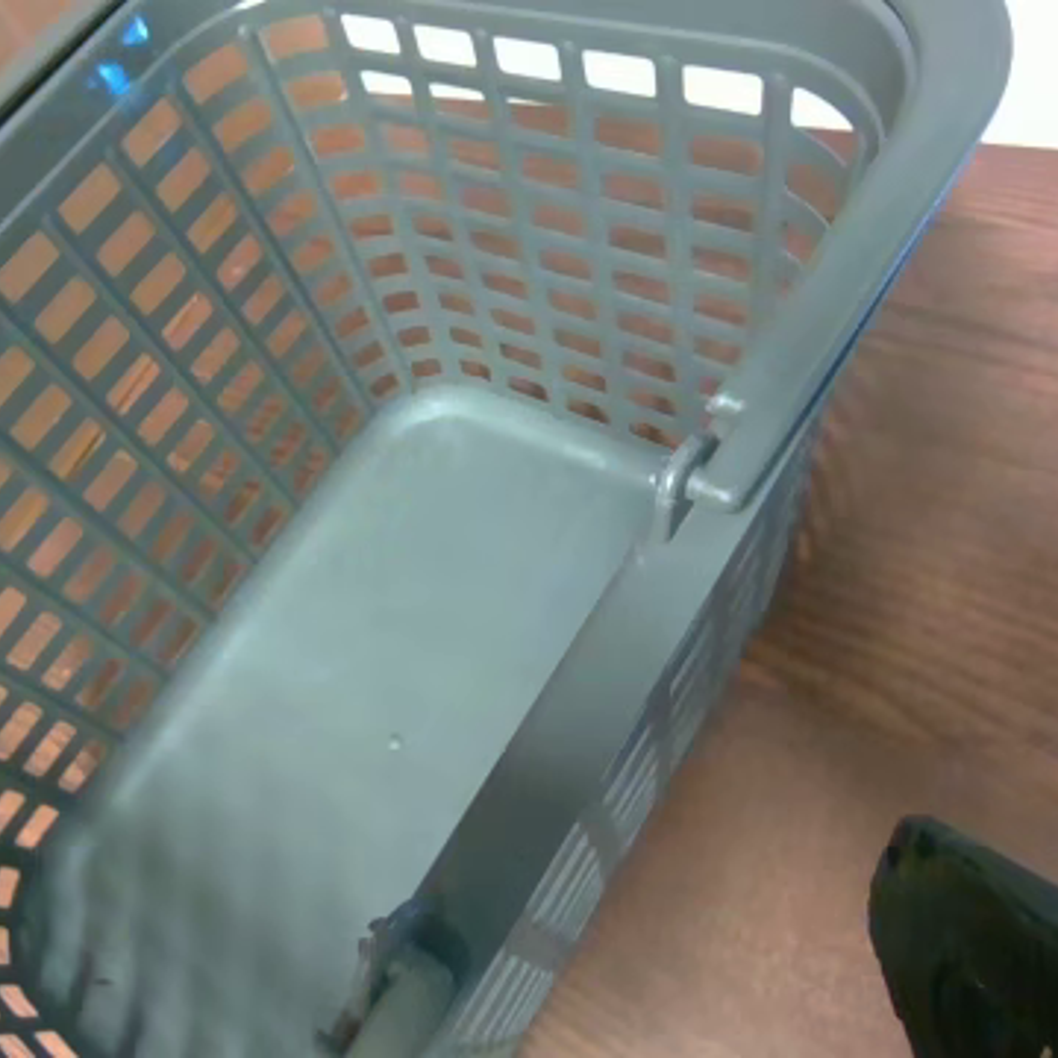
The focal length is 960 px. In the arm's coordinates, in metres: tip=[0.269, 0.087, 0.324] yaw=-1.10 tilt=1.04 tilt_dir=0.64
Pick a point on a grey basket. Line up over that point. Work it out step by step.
Grey basket: pixel (192, 556)
Where the gripper would land: (524, 956)
Gap right in the picture ≈ -0.192 m
Gap up in the picture ≈ 0.214 m
Picture right, in the arm's axes = (cos(yaw), sin(yaw)) = (cos(-1.10), sin(-1.10)) = (0.454, -0.891)
Picture up, in the arm's axes = (-sin(yaw), cos(yaw)) = (0.891, 0.454)
Move = gap right * picture right + gap up * picture up = -0.192 * (0.454, -0.891) + 0.214 * (0.891, 0.454) = (0.104, 0.268) m
Goal = tip + move = (0.269, 0.087) + (0.104, 0.268) = (0.373, 0.355) m
Distance to move = sqrt(0.104^2 + 0.268^2) = 0.287 m
Lined up already (within 0.02 m)? 0.287 >= 0.02, so no
